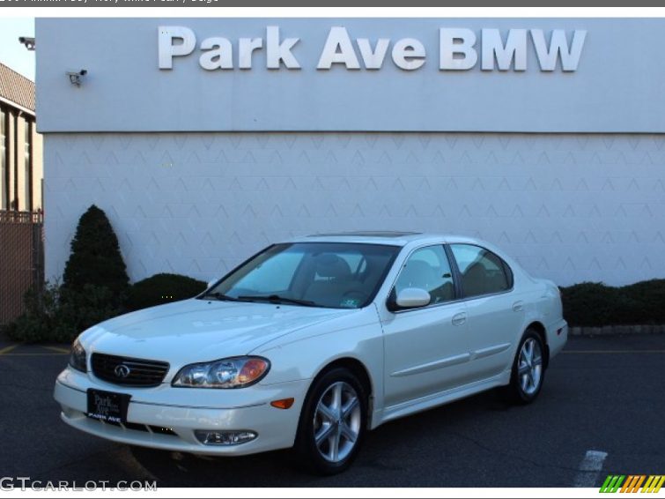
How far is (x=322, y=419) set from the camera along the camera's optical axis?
507 centimetres

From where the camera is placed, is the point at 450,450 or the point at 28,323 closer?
the point at 450,450

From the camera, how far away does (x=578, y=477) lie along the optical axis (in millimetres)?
5253

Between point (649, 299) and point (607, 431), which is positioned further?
point (649, 299)

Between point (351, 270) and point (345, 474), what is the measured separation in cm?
162

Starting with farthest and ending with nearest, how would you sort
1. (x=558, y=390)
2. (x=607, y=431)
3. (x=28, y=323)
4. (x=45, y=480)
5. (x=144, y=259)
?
(x=144, y=259) → (x=28, y=323) → (x=558, y=390) → (x=607, y=431) → (x=45, y=480)

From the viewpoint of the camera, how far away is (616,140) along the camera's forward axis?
13464mm

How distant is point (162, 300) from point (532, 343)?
253 inches

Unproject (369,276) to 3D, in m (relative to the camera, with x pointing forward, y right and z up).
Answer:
(6.01, 0.28, -0.20)

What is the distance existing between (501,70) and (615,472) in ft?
29.6

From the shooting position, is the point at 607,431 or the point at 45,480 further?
the point at 607,431

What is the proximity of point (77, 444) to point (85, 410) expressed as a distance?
1085 millimetres

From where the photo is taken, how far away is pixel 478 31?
520 inches

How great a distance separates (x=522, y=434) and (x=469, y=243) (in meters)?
1.74

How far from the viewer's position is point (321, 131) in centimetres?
1317

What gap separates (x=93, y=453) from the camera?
5.68 metres

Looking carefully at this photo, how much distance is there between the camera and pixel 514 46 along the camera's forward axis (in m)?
13.2

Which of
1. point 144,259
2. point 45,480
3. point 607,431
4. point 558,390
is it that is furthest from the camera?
point 144,259

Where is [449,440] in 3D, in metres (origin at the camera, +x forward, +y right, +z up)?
(6.14, 0.90, -1.47)

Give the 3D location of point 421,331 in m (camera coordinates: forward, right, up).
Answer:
(5.93, 0.66, -0.61)

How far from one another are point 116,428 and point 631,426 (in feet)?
13.8

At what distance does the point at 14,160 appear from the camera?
23.6m

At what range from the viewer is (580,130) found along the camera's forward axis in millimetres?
13313
